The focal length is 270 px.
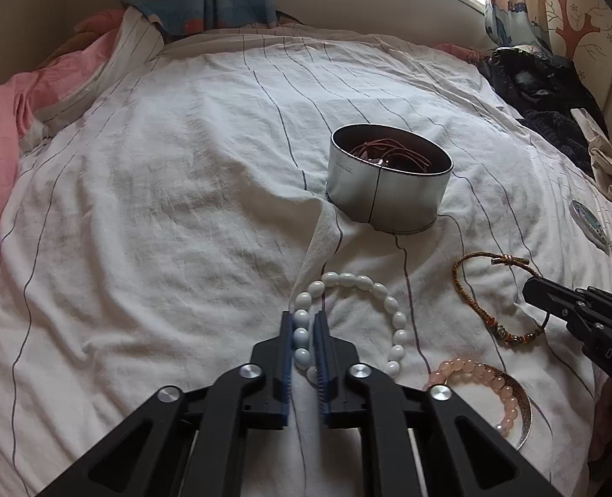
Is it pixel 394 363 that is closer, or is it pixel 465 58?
pixel 394 363

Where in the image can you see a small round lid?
[589, 223]

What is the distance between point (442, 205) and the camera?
7.77 inches

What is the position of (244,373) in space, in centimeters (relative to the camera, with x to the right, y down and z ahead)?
(-1.9, 3.9, 7.4)

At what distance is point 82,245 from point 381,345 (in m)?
0.195

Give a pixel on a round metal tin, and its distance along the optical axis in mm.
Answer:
(387,184), 161 mm

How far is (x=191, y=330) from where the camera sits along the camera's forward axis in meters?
0.113

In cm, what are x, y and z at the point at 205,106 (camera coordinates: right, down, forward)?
(-11.3, -16.1, 25.4)

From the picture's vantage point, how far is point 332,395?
7.1 cm

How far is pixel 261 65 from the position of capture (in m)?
0.458

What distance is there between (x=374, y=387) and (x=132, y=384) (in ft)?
0.334

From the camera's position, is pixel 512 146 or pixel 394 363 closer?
pixel 394 363

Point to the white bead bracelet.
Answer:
[387, 300]

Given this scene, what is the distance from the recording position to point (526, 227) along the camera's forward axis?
0.667ft

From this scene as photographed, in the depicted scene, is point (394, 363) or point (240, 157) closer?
point (394, 363)

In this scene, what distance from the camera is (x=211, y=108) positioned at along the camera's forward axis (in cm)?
25.9

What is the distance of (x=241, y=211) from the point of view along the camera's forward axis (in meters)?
0.162

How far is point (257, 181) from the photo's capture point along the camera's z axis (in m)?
0.162

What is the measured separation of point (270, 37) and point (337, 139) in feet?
2.075

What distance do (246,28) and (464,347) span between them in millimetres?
920
